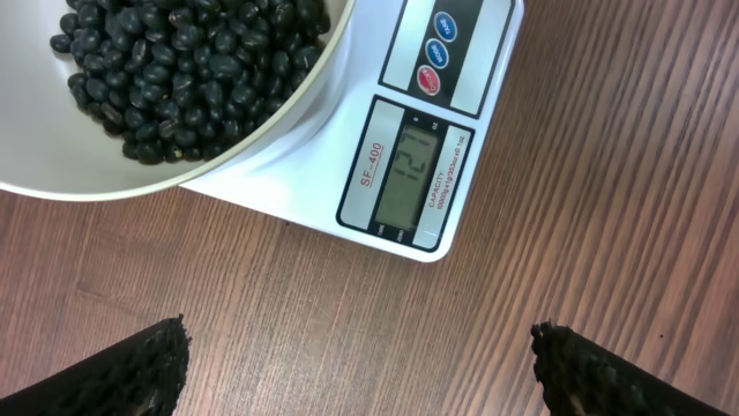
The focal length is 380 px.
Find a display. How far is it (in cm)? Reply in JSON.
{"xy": [398, 208], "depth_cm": 19.2}
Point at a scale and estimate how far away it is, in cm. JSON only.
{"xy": [363, 177], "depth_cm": 18.9}
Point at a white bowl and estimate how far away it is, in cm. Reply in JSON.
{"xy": [65, 163], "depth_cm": 13.7}
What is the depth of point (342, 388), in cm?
21.2
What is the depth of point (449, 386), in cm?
21.2
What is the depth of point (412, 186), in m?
0.19
